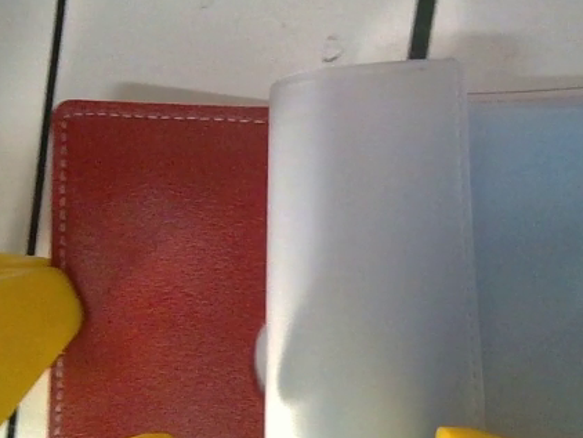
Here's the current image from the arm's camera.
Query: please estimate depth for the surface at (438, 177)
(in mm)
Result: 89 millimeters.
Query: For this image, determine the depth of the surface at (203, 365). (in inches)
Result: 4.6 inches.
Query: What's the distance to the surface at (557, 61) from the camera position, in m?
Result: It's 0.097 meters away.
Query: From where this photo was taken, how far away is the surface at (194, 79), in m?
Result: 0.131 meters, roughly.
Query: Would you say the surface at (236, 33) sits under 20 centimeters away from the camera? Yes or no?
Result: yes
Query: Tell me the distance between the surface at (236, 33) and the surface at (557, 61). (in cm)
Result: Around 6.7 centimeters.
